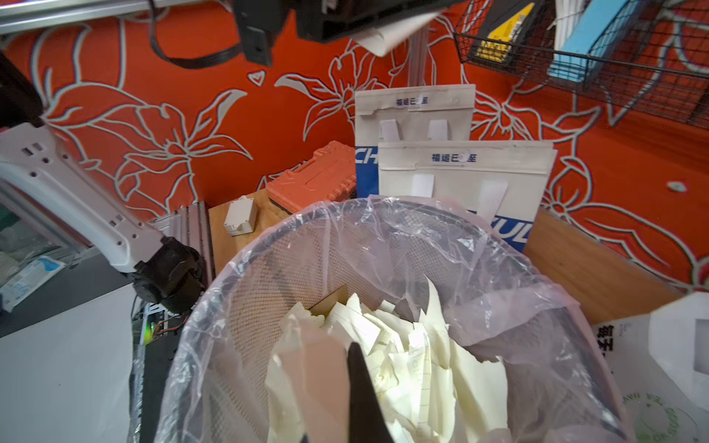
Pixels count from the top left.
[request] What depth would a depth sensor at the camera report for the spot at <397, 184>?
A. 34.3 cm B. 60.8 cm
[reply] A
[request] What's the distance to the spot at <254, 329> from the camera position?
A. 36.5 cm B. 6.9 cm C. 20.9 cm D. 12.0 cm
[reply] C
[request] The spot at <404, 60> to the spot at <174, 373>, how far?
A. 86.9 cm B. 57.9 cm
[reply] A
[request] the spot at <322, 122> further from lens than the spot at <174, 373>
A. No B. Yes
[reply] B
